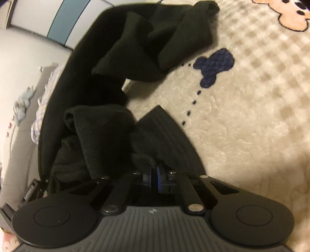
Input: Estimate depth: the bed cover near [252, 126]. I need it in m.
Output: 0.105 m
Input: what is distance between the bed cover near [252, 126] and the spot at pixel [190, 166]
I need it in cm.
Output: 7.0 cm
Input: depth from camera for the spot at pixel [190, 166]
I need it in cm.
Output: 13.5 cm
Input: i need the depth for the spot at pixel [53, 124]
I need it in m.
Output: 0.199 m
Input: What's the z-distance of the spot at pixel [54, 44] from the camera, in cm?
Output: 127.3 cm
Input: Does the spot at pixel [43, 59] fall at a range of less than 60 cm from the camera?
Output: no
